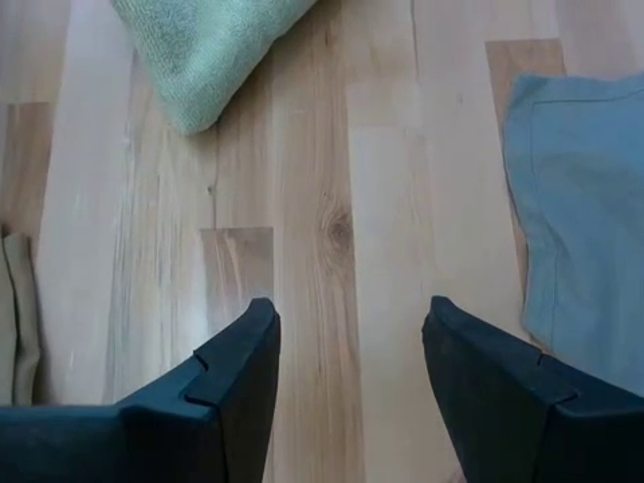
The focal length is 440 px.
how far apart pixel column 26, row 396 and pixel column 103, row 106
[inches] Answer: Around 6.6 inches
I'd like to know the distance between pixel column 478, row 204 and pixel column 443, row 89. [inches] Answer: Around 2.9 inches
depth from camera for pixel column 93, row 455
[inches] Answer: Around 1.4 inches
